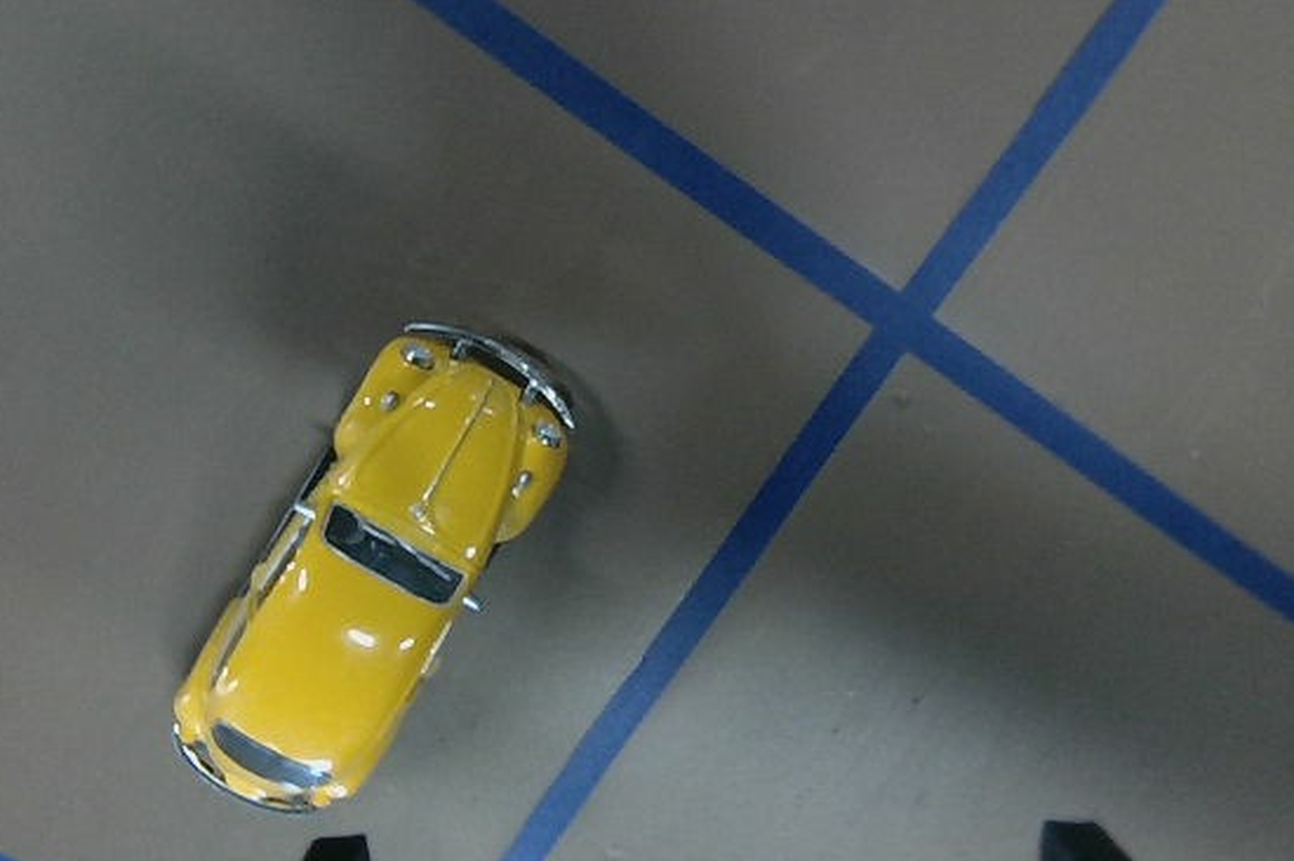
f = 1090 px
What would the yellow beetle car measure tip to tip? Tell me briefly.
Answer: around 123 millimetres
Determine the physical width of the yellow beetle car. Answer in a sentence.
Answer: It measures about 44 millimetres.
